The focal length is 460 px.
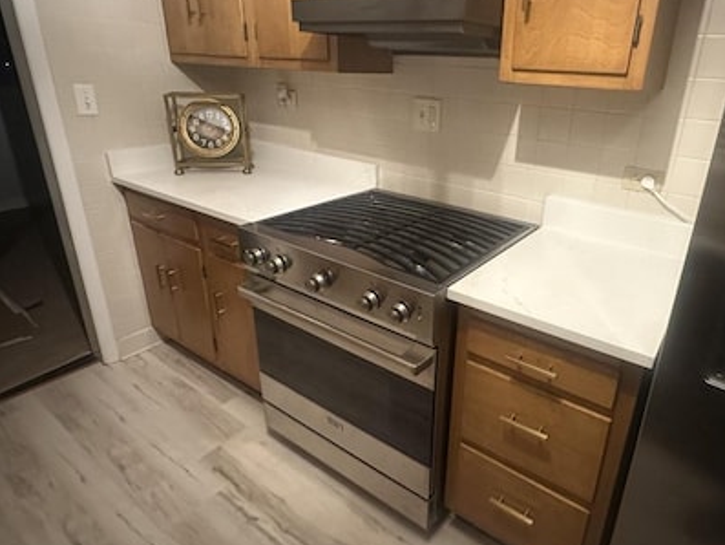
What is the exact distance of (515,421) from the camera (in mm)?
1143

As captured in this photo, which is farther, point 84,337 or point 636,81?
point 84,337

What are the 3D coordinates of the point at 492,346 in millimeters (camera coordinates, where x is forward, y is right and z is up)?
(1117, 327, -181)

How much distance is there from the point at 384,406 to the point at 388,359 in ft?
0.61

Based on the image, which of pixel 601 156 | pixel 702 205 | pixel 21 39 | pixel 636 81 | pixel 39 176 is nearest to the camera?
pixel 702 205

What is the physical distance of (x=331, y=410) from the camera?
1546mm

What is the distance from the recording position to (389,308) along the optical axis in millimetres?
1200

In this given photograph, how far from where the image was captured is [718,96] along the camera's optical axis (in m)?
1.06

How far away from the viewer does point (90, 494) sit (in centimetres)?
176

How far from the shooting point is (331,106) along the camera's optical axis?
78.4 inches

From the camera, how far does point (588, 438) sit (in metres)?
1.02

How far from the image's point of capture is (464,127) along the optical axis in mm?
1588

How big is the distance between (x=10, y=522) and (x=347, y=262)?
1386 mm

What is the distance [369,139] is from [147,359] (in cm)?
153

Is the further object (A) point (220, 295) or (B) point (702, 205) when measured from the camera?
(A) point (220, 295)

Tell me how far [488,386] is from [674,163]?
81 cm

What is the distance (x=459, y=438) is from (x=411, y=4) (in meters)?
1.14

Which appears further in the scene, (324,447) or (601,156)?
(324,447)

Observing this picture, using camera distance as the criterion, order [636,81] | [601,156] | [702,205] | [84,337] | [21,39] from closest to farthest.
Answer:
1. [702,205]
2. [636,81]
3. [601,156]
4. [21,39]
5. [84,337]

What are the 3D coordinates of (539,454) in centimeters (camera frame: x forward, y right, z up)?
(113, 45, -45)

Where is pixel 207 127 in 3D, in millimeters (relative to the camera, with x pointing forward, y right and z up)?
(2186, -668, 656)

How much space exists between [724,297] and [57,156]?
2302mm

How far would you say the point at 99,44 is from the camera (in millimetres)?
2036
